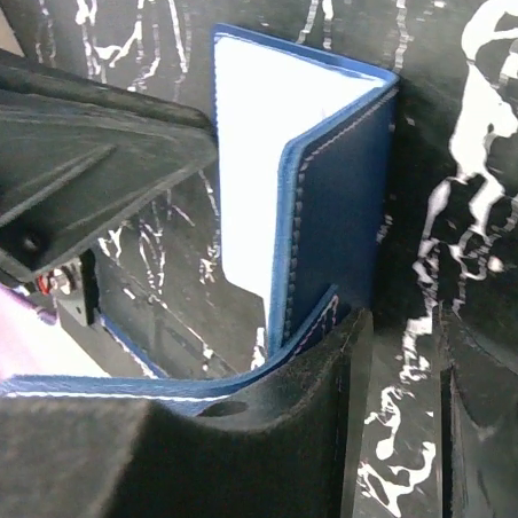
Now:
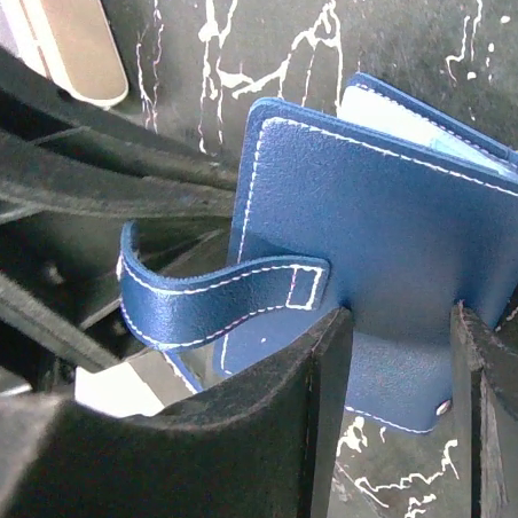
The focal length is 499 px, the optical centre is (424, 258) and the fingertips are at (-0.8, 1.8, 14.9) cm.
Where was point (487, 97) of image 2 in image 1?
[270, 3]
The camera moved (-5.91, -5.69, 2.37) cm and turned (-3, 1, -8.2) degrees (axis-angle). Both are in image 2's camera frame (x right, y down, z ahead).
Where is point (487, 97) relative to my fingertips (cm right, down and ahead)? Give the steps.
Same point in image 1: (270, 3)
Lens distortion: small
Corrected for the turn = (270, 3) rotated by (3, -1, 8.2) degrees = (297, -53)
Disparity in x = 297 - 487 = -190 px
Pixels from centre = 297 - 424 = -127 px
Depth = (focal length · move right - pixels from centre · move ahead) / disparity = (499 · (-5.91) - (-127) · 2.37) / (-190) = (-2949.09 - (-300.99)) / (-190) = -2648.1 / (-190) = 13.9 cm
Right of the camera = (x - centre x) · depth / focal length = (487 - 424) · 13.9 / 499 = 1.8 cm
Down from the camera = (y - centre y) · depth / focal length = (97 - 258) · 13.9 / 499 = -4.5 cm
Offset = (right, down, depth) - fingertips = (1.8, -4.5, 13.9) - (-0.8, 1.8, 14.9) = (2.6, -6.3, -1.0) cm
Between the fingers? no
